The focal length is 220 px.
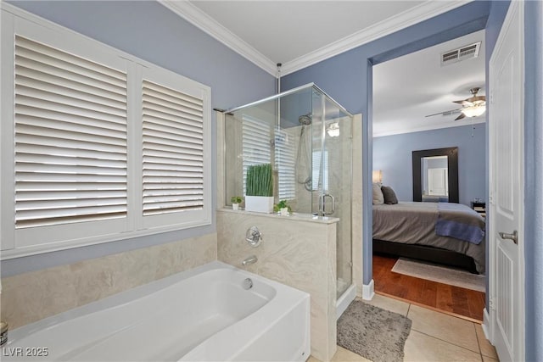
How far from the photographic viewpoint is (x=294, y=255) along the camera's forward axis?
5.22 feet

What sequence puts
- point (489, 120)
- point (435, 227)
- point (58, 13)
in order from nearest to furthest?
point (58, 13) → point (489, 120) → point (435, 227)

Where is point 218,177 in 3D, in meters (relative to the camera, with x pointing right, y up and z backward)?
(-0.52, 0.03, -2.16)

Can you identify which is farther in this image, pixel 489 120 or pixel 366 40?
pixel 366 40

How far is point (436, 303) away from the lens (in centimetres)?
212

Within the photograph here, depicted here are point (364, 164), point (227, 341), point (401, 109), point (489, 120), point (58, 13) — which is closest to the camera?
point (227, 341)

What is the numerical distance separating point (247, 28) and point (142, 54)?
3.46 feet

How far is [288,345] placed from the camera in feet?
4.24

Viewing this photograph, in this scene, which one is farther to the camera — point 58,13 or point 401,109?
point 401,109

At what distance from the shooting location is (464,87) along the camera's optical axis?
354 cm

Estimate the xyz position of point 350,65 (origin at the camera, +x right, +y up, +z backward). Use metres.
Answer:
(0.86, 1.25, -2.39)

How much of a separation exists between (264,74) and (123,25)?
5.11 ft

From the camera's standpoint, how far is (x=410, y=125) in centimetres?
583

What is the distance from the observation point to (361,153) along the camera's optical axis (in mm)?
2303

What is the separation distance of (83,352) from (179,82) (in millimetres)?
1863

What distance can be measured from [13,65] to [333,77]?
99.7 inches

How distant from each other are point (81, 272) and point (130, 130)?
944 millimetres

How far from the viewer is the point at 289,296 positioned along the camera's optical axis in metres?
1.47

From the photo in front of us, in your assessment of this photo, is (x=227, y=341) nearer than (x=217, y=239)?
Yes

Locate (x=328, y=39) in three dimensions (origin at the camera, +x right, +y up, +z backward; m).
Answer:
(0.61, 1.51, -2.36)

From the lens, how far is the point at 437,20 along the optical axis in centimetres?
192

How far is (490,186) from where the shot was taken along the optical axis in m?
1.61

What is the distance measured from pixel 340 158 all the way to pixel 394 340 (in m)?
1.55
